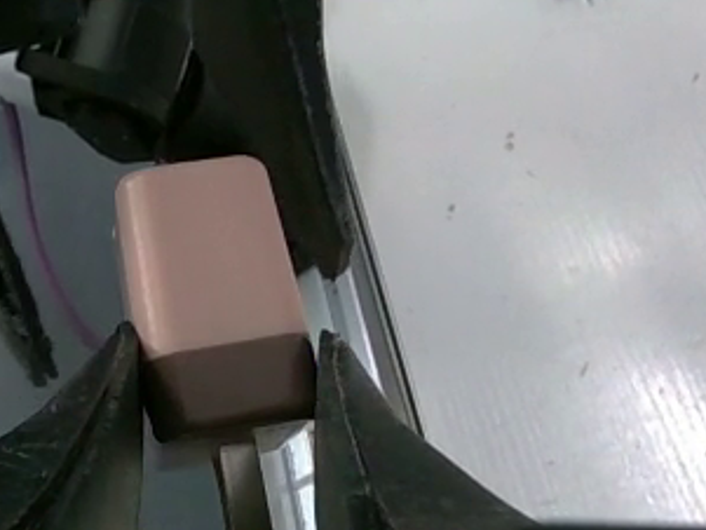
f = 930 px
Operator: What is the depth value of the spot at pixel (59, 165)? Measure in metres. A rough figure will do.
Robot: roughly 0.69 metres
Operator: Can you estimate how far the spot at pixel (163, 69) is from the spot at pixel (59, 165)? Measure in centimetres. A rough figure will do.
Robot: roughly 28 centimetres
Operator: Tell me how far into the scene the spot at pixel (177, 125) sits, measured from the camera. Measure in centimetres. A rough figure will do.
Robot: roughly 47 centimetres
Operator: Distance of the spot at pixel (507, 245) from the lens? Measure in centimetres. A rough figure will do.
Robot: roughly 41 centimetres
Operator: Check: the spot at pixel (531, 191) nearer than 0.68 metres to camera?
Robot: yes
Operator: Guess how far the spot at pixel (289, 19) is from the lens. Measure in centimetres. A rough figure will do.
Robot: roughly 16 centimetres
